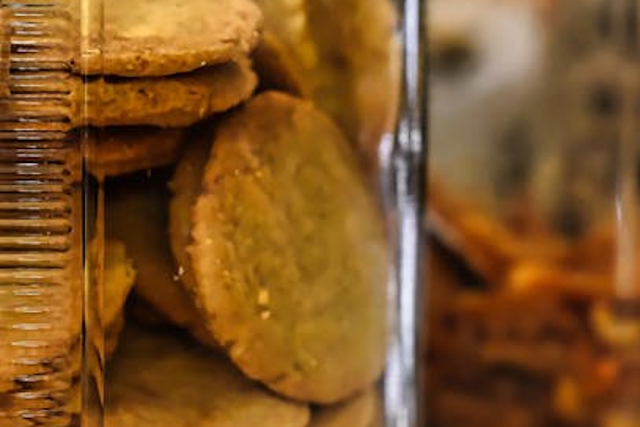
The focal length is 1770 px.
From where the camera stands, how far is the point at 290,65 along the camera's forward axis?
54 centimetres

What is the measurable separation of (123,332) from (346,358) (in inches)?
3.5

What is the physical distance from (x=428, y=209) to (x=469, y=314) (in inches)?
1.7

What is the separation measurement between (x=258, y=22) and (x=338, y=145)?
6 centimetres

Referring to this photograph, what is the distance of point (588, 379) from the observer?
702mm

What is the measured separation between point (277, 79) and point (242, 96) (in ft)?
0.06

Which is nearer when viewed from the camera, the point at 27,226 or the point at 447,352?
the point at 27,226

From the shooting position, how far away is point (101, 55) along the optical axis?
1.61 ft

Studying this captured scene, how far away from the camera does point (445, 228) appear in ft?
2.30

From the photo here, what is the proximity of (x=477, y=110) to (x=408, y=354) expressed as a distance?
0.14 meters

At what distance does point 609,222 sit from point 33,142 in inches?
11.7

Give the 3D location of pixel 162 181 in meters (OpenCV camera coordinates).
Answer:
(-0.04, -0.01, 0.51)

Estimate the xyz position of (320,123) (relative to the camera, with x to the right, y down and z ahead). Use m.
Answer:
(0.00, -0.03, 0.55)

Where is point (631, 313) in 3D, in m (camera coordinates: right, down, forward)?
(0.13, 0.04, 0.71)

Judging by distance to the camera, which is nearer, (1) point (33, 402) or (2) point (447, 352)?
(1) point (33, 402)

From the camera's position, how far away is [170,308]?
511 millimetres

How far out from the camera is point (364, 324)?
1.88 feet

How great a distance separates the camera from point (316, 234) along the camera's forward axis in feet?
1.82

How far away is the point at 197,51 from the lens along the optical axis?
1.63 ft

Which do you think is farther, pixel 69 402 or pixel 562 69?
pixel 562 69

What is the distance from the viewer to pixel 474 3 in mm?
709
